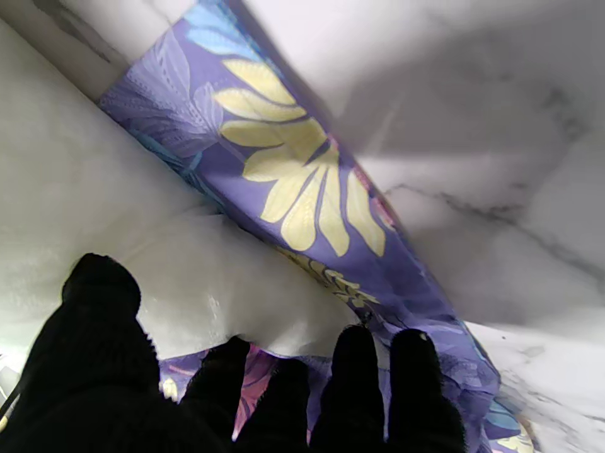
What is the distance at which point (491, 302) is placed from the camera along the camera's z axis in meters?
0.133

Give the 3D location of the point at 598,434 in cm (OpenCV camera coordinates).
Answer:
(16.6, 11.8, 20.7)

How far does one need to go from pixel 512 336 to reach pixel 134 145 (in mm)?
165

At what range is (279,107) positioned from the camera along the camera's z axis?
93 millimetres

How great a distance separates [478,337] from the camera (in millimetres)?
163

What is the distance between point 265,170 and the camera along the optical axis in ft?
0.344

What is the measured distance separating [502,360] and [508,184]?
128 millimetres

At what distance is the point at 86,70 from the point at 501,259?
15.0cm

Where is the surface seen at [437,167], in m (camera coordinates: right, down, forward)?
(0.032, -0.014, 0.089)

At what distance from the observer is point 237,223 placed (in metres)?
0.125

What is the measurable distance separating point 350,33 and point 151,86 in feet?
0.204

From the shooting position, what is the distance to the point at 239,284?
0.121 meters

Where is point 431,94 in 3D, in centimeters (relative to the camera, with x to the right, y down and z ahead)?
(2.5, -2.6, 7.4)

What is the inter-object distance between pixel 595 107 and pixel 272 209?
7.9 centimetres

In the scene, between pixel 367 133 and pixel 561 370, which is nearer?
pixel 367 133

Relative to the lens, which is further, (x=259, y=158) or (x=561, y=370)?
(x=561, y=370)

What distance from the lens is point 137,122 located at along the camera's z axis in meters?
0.111

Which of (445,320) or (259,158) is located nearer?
(259,158)

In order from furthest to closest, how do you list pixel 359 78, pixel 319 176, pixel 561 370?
pixel 561 370 > pixel 319 176 > pixel 359 78

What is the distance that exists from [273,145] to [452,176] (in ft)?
0.154

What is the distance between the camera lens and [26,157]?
0.320 feet

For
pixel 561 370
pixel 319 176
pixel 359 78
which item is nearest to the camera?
pixel 359 78

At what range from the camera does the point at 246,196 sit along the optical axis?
0.372 feet
